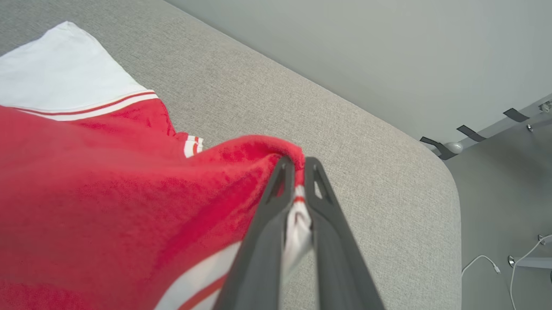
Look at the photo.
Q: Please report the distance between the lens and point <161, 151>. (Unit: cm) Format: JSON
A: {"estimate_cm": 22.8}
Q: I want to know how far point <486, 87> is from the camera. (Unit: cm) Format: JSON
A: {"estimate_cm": 46.1}
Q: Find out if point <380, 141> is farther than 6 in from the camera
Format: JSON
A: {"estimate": true}
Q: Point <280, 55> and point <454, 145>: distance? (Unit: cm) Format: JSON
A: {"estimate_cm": 46.7}
